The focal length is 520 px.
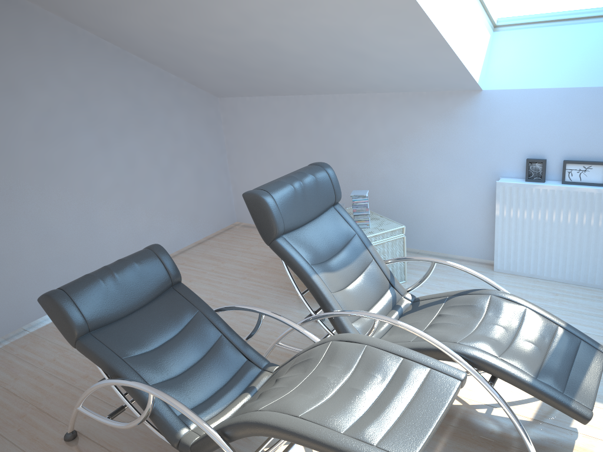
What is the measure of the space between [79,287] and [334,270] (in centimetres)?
141

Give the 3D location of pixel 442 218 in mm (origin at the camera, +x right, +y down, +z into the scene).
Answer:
(1271, -72, 4706)

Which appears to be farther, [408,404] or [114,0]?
[114,0]

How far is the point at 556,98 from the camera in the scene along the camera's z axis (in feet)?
12.7

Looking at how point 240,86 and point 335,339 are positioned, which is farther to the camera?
point 240,86

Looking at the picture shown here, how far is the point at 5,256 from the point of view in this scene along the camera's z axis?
4.10 metres

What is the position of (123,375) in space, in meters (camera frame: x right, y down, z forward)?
(-0.86, 0.72, 2.52)

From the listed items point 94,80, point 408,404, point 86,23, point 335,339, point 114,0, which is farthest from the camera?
point 94,80

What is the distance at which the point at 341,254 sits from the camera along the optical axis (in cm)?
325

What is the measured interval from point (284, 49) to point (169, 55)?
121 cm

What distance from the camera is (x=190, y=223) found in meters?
5.66

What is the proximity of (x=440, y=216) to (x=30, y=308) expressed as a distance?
3596 mm

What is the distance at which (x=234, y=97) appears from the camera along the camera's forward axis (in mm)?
5640

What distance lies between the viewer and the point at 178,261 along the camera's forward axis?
538 cm

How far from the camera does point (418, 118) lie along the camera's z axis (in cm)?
452

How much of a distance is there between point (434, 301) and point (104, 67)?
3.46 metres

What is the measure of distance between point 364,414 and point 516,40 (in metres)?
3.33

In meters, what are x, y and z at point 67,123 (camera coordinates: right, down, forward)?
(-1.97, -0.86, 4.39)

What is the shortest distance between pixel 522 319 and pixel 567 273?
5.22 ft

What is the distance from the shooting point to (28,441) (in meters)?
3.03

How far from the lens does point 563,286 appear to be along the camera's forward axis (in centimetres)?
409

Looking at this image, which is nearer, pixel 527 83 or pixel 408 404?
pixel 408 404

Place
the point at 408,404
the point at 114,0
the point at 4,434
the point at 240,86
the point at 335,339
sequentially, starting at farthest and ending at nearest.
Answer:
the point at 240,86
the point at 114,0
the point at 4,434
the point at 335,339
the point at 408,404
